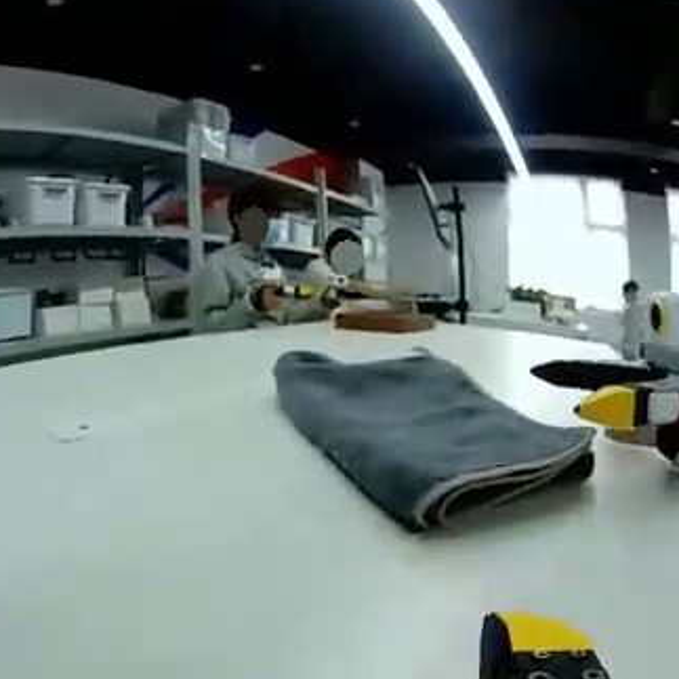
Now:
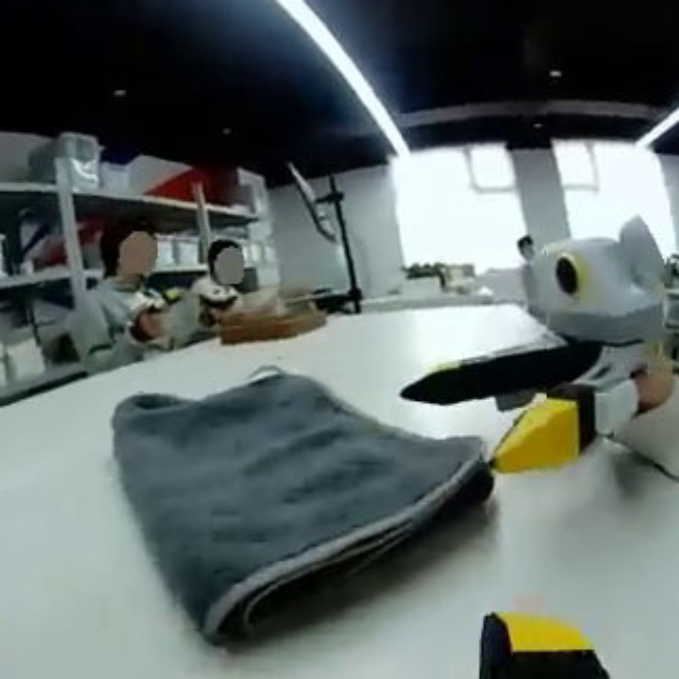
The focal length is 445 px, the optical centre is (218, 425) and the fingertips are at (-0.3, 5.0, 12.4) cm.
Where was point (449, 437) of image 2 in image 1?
[567, 427]
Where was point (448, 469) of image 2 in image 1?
[569, 443]
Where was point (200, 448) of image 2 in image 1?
[370, 399]
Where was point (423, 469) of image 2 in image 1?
[549, 441]
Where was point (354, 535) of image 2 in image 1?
[516, 466]
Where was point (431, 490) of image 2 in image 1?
[559, 453]
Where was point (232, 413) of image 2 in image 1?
[392, 377]
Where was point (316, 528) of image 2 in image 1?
[480, 461]
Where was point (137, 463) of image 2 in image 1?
[309, 403]
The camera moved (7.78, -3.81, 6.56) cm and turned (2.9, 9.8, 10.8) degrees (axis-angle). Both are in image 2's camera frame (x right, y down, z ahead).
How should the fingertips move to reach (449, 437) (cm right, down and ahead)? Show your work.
In image 1: (567, 427)
Lens distortion: too large to triangulate
Depth ≈ 24.0 cm
Right of the camera ≈ 13.8 cm
Down from the camera ≈ 0.8 cm
Offset = (right, down, depth) − fingertips = (13.8, 0.8, 24.0) − (-0.3, 5.0, 12.4) = (14.1, -4.2, 11.6) cm
Between the fingers? no
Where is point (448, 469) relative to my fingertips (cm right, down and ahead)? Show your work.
In image 1: (569, 443)
Lens distortion: too large to triangulate
Depth ≈ 20.1 cm
Right of the camera ≈ 11.6 cm
Down from the camera ≈ 2.2 cm
Offset = (right, down, depth) − fingertips = (11.6, 2.2, 20.1) − (-0.3, 5.0, 12.4) = (11.9, -2.8, 7.7) cm
Between the fingers? no
